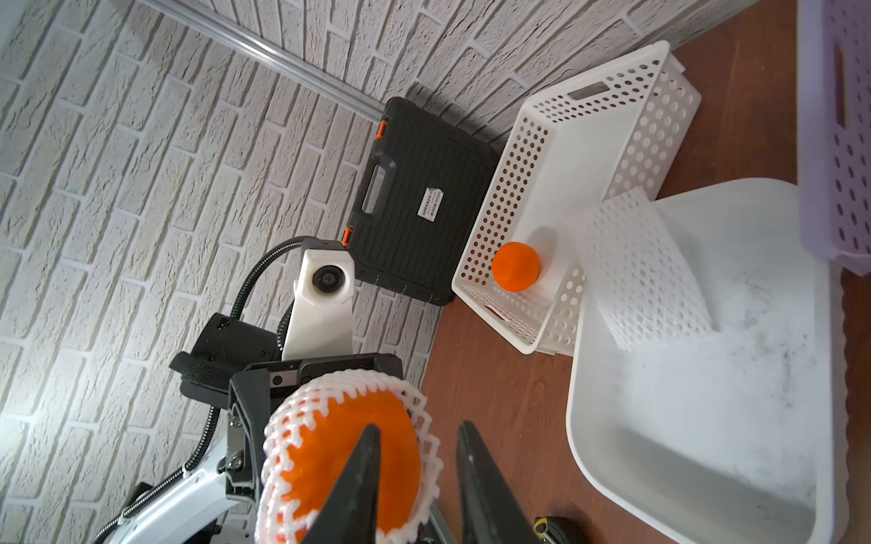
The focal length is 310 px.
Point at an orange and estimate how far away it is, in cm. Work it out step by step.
Pixel: (515, 259)
Edge pixels: (491, 267), (540, 267)
Apparent span = 540 - 491 = 49 px
Real span ≈ 7.2 cm
Depth = focal length · real span / apparent span = 310 · 7.2 / 49 = 45.6 cm
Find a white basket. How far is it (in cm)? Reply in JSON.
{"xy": [600, 131], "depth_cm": 44.8}
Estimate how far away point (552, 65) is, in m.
0.498
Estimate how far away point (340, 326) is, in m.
0.226
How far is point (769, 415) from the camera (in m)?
0.220
